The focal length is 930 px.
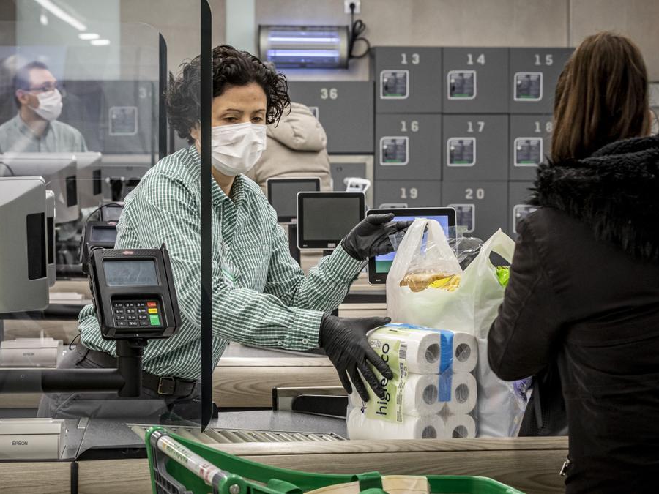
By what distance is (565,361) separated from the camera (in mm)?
1565

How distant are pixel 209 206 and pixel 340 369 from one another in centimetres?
43

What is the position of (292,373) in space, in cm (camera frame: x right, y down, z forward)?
(-12, 43, 314)

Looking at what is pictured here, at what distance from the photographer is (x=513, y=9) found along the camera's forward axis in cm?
839

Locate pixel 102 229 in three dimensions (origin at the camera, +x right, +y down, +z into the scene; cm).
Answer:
(-72, -6, 293)

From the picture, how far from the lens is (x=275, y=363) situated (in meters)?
3.21

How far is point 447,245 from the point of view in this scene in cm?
206

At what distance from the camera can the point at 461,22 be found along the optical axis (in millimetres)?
8366

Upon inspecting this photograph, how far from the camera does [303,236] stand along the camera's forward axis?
370 cm

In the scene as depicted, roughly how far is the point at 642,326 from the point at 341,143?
251 inches

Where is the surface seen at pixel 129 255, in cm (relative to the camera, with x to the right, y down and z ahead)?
(-37, 2, 173)

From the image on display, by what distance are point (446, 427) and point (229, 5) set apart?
6.52 m

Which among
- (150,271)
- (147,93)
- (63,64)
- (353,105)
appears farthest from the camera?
(353,105)

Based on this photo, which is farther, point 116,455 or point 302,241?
point 302,241

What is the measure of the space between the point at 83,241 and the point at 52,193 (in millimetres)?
958

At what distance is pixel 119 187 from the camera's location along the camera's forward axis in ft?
12.0

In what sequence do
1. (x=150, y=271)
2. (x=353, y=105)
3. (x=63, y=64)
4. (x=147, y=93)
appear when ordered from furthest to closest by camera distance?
1. (x=353, y=105)
2. (x=63, y=64)
3. (x=147, y=93)
4. (x=150, y=271)

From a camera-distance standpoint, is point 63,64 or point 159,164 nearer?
point 159,164

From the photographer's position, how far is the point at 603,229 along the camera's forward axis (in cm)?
144

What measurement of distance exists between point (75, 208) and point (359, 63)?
482 cm

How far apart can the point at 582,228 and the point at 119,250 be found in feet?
2.72

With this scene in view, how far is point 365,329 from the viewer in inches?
75.8

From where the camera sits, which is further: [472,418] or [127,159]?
[127,159]
